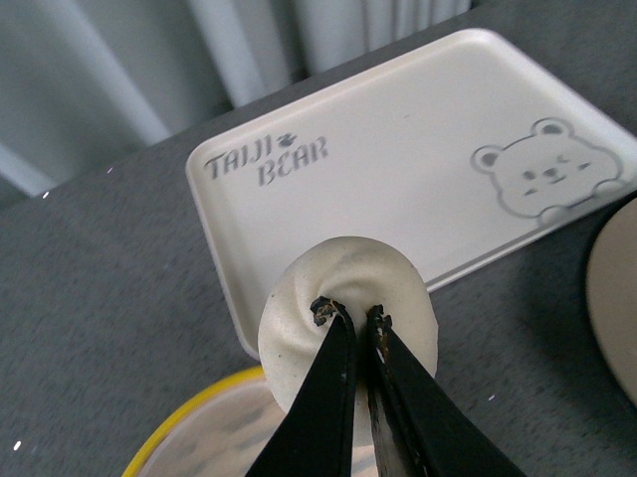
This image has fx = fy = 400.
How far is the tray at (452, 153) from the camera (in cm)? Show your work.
Physical span ≈ 38.4 cm
Edges: (214, 259), (585, 101)
Span in pixels = sqrt((585 - 214)^2 + (259 - 101)^2) = 403 px
Depth = focal length * physical span / span in pixels = 400 * 38.4 / 403 = 38.1 cm
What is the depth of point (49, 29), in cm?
37.5
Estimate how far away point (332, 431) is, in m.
0.062
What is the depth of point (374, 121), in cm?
44.7
